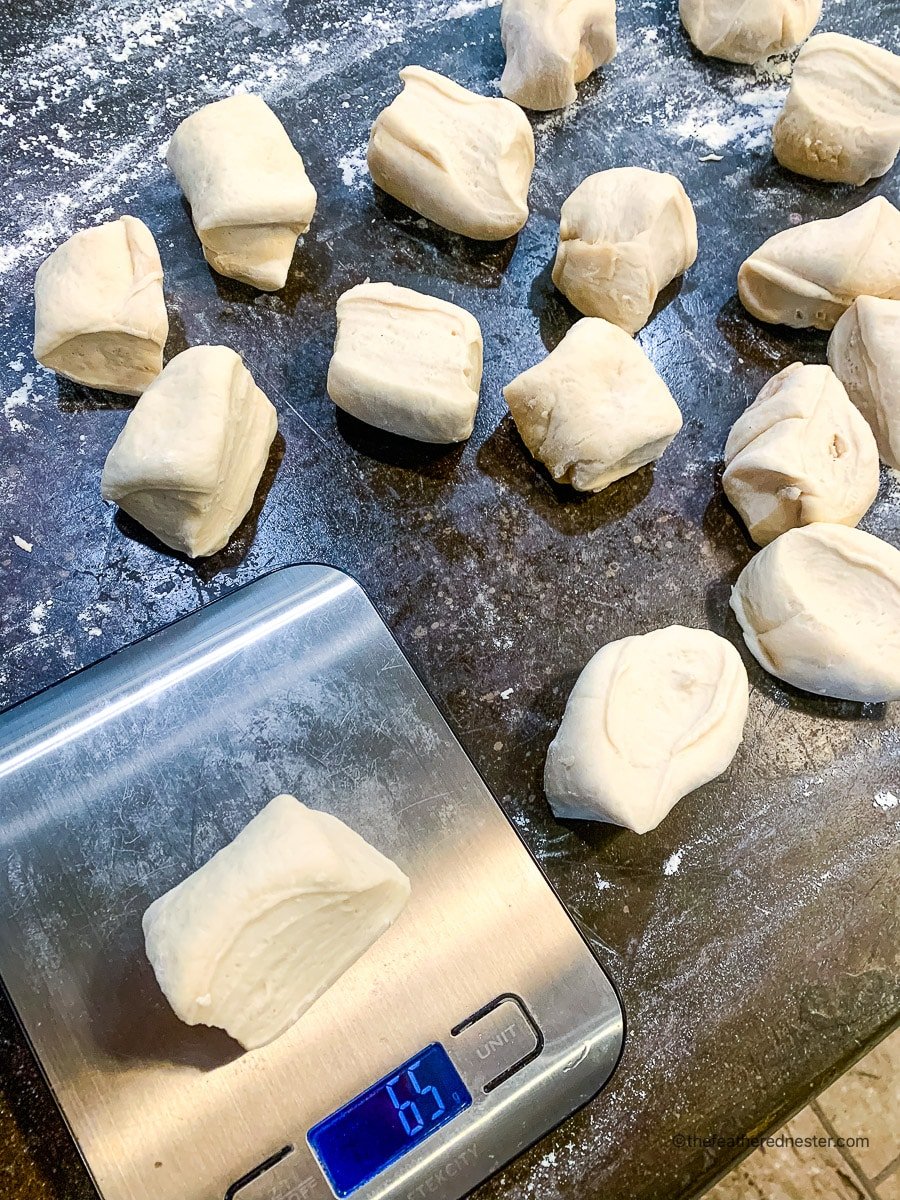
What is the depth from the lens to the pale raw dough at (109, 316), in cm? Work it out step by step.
Edge pixels: (124, 215), (124, 394)
True span across the line of sight ~ 7.2 cm
Span in the image = 394 - 215 = 179 px
Focal length ~ 1010 px
Depth = focal length * true span / span in the image = 1010 * 7.2 / 179 = 40.6 cm
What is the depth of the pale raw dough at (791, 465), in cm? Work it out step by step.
Edge pixels: (800, 362), (800, 527)
True span across the line of sight ~ 6.7 cm
Span in the image = 527 - 362 = 165 px
Depth = focal length * true span / span in the image = 1010 * 6.7 / 165 = 41.0 cm
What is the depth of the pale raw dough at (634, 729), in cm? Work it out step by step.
Edge pixels: (645, 633), (645, 834)
True span across the line of sight ~ 7.2 cm
Span in the image = 834 - 633 = 201 px
Depth = focal length * true span / span in the image = 1010 * 7.2 / 201 = 36.2 cm
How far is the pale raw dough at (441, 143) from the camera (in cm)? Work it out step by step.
Edge pixels: (372, 125), (529, 186)
True span across the line of sight ~ 7.5 cm
Span in the image = sqrt((529 - 372)**2 + (186 - 125)**2) = 168 px
Depth = focal length * true span / span in the image = 1010 * 7.5 / 168 = 45.1 cm
